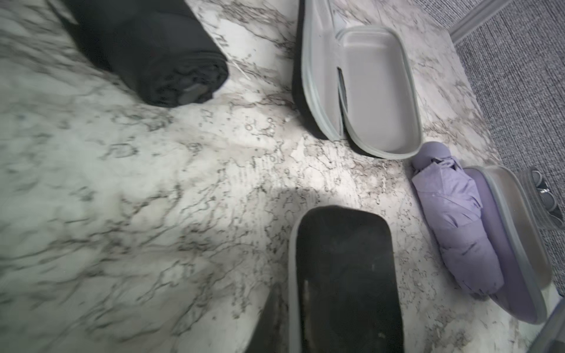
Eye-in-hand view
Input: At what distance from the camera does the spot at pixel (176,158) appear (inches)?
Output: I'd estimate 5.0 inches.
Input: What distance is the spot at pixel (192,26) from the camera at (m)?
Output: About 0.123 meters.
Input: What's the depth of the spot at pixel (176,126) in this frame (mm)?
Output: 132 millimeters, roughly.
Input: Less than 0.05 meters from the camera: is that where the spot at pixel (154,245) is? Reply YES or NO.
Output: NO
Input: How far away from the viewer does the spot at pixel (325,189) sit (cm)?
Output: It's 18.2 centimeters away.
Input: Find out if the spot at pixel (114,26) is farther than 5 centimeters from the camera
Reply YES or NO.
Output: YES
